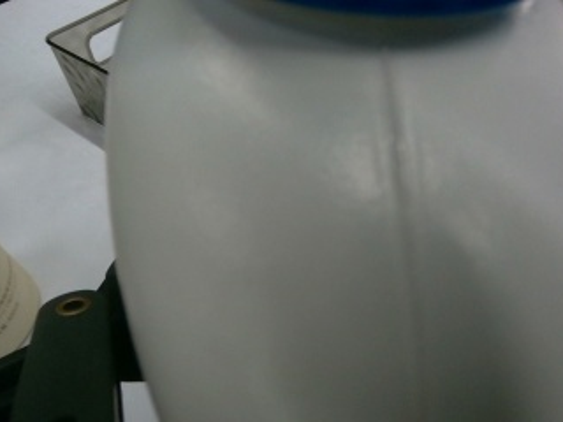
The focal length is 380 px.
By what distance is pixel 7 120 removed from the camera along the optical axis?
346 mm

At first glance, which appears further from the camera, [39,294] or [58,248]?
[58,248]

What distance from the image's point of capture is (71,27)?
304mm

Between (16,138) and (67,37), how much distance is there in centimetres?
10.6

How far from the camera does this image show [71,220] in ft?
0.932

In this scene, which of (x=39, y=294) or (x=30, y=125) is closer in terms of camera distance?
(x=39, y=294)

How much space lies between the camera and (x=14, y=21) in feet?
1.480

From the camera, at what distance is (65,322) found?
0.069m

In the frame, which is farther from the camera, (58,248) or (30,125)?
(30,125)

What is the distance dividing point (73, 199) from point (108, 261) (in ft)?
0.228

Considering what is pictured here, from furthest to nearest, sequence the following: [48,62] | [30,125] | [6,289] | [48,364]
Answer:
[48,62] > [30,125] > [6,289] > [48,364]

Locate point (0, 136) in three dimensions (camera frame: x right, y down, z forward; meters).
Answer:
(-0.259, -0.069, 0.333)

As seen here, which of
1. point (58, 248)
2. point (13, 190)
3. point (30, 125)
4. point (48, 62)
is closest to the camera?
point (58, 248)

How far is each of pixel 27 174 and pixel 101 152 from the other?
0.063m

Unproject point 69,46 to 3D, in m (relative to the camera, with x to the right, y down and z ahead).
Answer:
(-0.173, -0.134, 0.298)

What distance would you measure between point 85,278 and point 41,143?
155 millimetres

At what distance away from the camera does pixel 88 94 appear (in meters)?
0.317

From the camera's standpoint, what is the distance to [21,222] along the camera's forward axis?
280 millimetres

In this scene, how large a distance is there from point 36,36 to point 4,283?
36.6 centimetres

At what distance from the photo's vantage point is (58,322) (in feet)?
0.225

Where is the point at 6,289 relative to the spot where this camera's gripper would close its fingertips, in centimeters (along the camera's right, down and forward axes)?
(-15.8, 3.8, 9.4)

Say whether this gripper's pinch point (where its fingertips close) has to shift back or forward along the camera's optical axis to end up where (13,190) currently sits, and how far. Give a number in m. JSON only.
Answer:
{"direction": "forward", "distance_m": 0.185}

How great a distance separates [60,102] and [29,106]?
31mm

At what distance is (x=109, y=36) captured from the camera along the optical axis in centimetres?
44.0

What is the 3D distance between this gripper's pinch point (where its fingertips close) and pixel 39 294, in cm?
21.8

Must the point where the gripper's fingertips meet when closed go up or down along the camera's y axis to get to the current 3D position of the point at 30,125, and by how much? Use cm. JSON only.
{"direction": "up", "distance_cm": 8.7}

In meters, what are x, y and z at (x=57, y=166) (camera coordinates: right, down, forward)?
(-0.194, -0.039, 0.316)
